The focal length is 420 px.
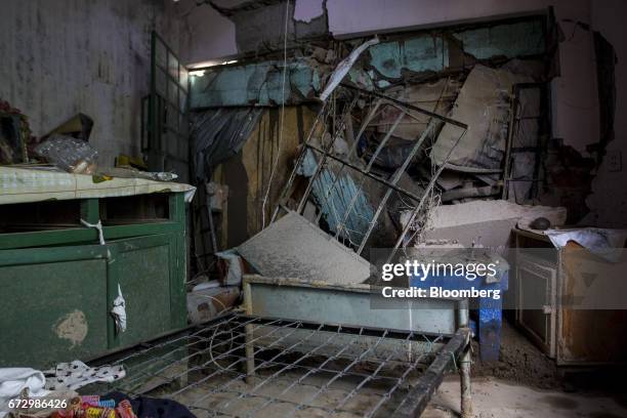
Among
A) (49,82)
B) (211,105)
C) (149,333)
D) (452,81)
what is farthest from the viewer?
(211,105)

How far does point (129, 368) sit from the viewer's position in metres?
2.40

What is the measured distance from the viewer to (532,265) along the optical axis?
11.9ft

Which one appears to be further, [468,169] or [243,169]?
[243,169]

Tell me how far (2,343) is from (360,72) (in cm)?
452

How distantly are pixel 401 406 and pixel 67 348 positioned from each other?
1986 millimetres

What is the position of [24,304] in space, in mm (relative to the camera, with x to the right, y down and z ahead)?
(-1584, 524, 2277)

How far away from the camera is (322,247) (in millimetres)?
3850

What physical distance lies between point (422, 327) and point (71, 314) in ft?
7.50

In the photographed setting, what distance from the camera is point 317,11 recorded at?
5.44 m

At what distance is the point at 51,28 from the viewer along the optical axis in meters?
4.21

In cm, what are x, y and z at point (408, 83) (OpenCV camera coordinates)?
(118, -156, 516)

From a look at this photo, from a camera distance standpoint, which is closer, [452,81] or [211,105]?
[452,81]

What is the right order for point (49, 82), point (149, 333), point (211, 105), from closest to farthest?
point (149, 333)
point (49, 82)
point (211, 105)

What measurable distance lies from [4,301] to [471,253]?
338 centimetres

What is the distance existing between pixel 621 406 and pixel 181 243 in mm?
3408

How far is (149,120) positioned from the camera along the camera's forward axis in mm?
4754

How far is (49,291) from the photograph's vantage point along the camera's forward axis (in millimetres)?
2377

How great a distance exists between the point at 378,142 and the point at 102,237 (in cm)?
348

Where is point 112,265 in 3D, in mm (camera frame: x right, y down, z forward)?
(-1281, 362, 2646)

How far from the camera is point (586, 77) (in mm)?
4410

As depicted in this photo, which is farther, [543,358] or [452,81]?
[452,81]

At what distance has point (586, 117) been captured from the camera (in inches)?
174
